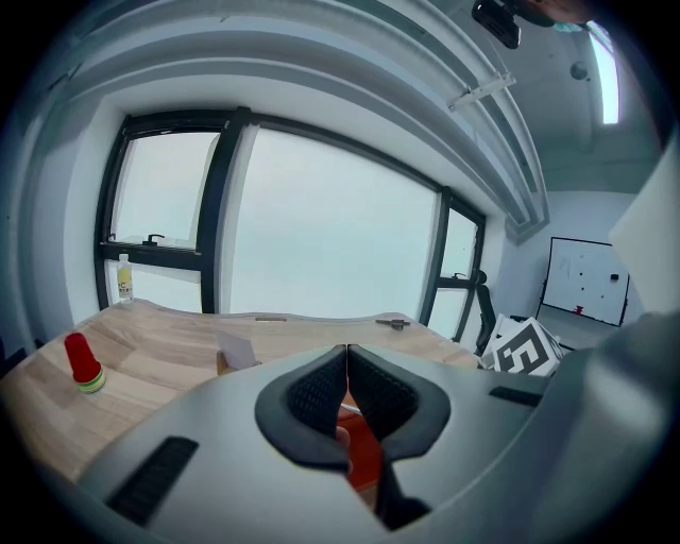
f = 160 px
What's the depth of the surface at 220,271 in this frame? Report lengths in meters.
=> 0.770 m
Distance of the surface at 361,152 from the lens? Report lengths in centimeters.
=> 91.9 cm
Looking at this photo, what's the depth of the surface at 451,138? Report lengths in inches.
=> 32.2 in
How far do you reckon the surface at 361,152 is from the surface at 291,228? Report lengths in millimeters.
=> 687 mm
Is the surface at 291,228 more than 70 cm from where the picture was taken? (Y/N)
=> Y
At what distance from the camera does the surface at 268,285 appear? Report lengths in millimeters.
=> 891 mm
